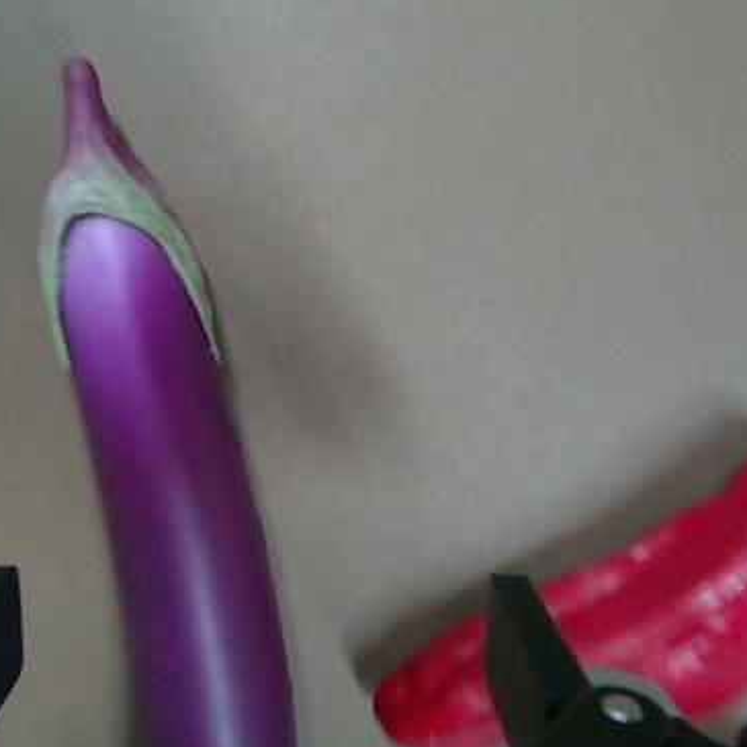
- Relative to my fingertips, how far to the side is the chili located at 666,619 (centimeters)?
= 9.7 to the right
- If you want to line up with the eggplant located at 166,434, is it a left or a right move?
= left
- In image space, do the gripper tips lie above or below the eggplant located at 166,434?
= below
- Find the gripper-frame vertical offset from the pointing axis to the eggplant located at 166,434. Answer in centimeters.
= 3.5 up
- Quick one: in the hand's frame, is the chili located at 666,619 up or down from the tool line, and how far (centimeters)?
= 1.2 down
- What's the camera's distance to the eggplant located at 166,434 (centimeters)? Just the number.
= 17.8
